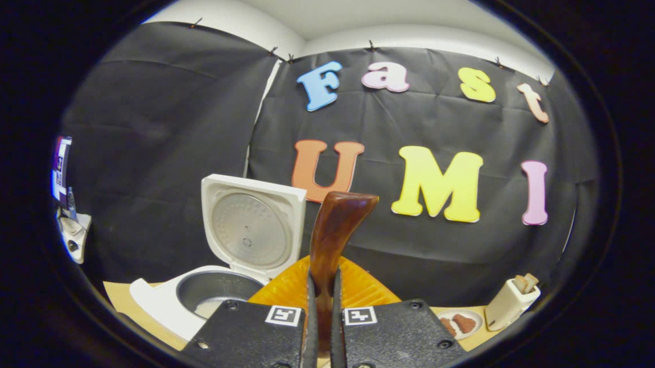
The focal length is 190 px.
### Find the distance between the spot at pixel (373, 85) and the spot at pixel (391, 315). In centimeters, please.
93.1 cm.

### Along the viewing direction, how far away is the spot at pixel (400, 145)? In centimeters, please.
67.0 cm.

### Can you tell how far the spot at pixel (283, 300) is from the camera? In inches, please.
3.0 in.

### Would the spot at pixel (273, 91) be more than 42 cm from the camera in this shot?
Yes.

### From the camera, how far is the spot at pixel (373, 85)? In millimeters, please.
737 mm.

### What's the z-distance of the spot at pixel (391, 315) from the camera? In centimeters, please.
5.5 cm.

